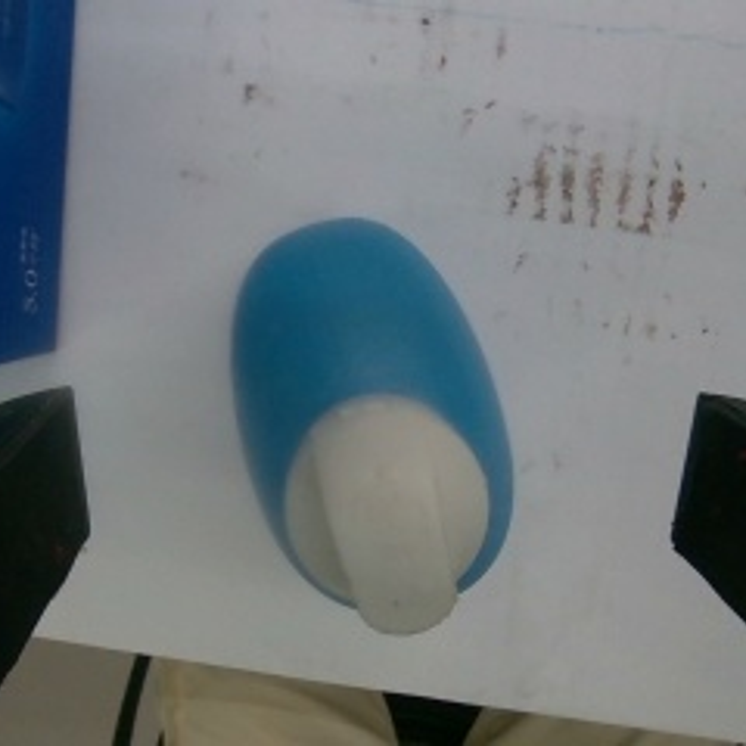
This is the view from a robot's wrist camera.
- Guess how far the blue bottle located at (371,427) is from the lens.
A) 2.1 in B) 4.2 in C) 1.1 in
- B
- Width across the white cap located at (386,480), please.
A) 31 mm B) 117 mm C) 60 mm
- A
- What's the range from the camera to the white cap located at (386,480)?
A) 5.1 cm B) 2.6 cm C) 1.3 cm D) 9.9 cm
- D
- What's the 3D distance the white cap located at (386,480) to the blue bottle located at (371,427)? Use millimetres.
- 10 mm
